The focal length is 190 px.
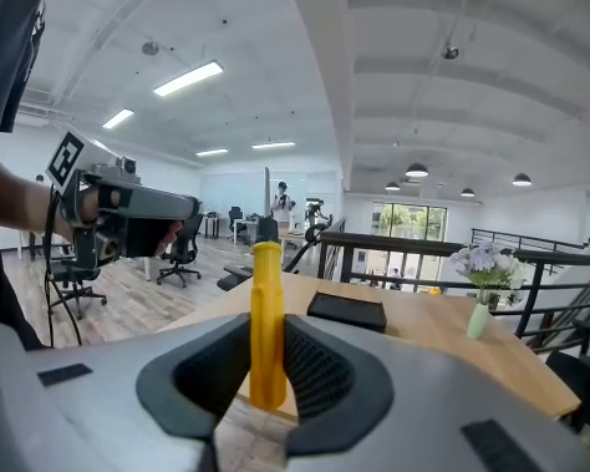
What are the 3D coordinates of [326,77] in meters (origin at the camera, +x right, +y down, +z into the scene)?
(0.280, -1.185, 1.152)

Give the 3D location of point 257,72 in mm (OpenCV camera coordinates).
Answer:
(-622, -3060, 2732)

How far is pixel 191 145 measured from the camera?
217.84 inches

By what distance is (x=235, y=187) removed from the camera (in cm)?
589.3

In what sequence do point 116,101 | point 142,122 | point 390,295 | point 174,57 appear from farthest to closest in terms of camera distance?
point 142,122 → point 116,101 → point 174,57 → point 390,295

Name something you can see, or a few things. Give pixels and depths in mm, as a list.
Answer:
- screwdriver [265, 321]: 103 mm

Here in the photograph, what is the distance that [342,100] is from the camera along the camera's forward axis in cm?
145.9

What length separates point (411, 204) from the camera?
627.8 cm

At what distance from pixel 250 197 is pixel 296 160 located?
6.288ft

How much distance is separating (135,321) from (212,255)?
2.621 metres

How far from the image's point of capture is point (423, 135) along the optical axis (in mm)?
4393

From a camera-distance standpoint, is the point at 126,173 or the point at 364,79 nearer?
the point at 126,173

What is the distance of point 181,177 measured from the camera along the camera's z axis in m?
5.443

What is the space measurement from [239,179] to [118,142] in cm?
385.9

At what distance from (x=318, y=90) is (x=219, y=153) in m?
4.046

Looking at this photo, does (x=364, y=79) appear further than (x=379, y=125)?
No

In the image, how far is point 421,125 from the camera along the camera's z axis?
394.2 cm

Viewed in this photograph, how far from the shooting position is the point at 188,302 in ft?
6.395
